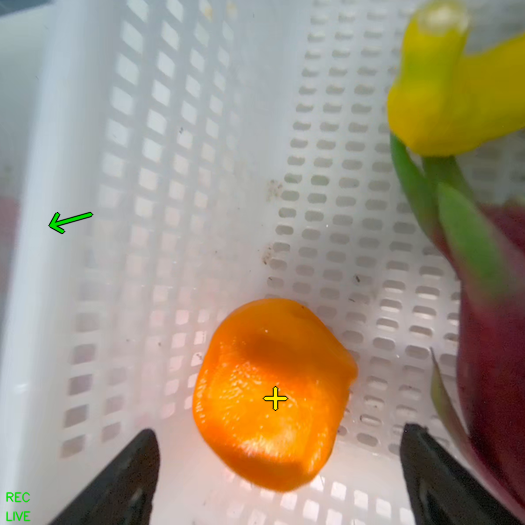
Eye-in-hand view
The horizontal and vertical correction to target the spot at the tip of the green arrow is 6.7 cm to the left and 5.9 cm up.
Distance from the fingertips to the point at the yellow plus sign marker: 2.5 cm.
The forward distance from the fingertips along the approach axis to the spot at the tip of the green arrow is 2.7 cm.
